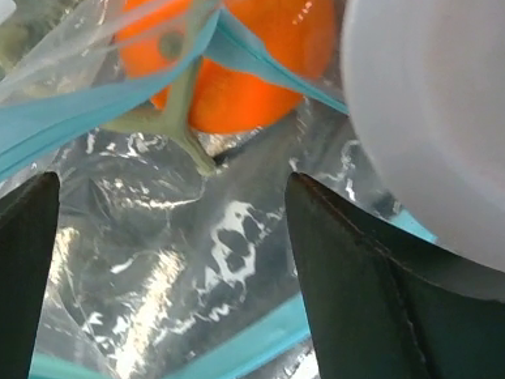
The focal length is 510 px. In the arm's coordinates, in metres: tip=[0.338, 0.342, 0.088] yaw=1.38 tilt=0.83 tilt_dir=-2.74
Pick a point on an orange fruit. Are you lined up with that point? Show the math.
Orange fruit: at (257, 9)
Going straight down, the gripper lands at: (270, 132)
Offset right in the picture: about 0.014 m (measured in the arm's xy plane; from this camera angle, the point appears left of the landing spot)
Offset up in the picture: about 0.050 m
Picture right, in the arm's axes = (cos(yaw), sin(yaw)) = (cos(1.38), sin(1.38)) = (0.190, 0.982)
Picture up, in the arm's axes = (-sin(yaw), cos(yaw)) = (-0.982, 0.190)
Move = offset right * picture right + offset up * picture up = 0.014 * (0.190, 0.982) + 0.050 * (-0.982, 0.190) = (-0.046, 0.023) m
Target = tip + move = (0.338, 0.342) + (-0.046, 0.023) = (0.292, 0.365) m
Length of the move = sqrt((-0.046)^2 + 0.023^2) = 0.051 m
Lined up (within 0.02 m)? 0.051 >= 0.02, so no
